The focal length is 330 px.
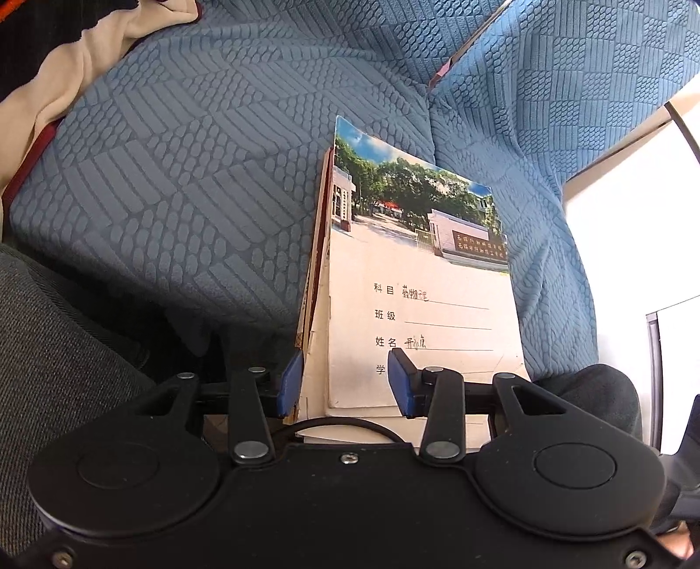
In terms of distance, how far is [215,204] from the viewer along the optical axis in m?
0.212

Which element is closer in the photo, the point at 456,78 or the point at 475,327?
the point at 475,327

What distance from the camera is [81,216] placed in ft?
0.520

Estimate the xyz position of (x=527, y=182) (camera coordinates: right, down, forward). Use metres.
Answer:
(0.312, -0.157, 0.488)

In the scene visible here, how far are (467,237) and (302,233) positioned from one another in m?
0.133

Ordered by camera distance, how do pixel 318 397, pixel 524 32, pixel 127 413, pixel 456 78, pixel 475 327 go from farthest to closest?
1. pixel 456 78
2. pixel 524 32
3. pixel 475 327
4. pixel 318 397
5. pixel 127 413

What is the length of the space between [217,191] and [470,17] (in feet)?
1.272

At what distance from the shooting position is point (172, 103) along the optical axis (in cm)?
22.0

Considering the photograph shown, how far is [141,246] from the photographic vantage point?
176mm

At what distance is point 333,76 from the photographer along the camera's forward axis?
33.3 centimetres

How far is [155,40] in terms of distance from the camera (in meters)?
0.227

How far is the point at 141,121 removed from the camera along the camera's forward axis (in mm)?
201

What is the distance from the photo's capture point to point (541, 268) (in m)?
0.387

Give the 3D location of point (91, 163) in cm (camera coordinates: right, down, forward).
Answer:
(-18.3, -7.9, 17.1)

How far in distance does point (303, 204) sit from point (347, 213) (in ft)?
0.184

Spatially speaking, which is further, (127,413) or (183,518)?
(127,413)

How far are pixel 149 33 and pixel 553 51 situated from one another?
1.676 ft

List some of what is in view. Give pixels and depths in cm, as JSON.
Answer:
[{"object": "blue seat cover", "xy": [210, 184], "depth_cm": 21.5}]
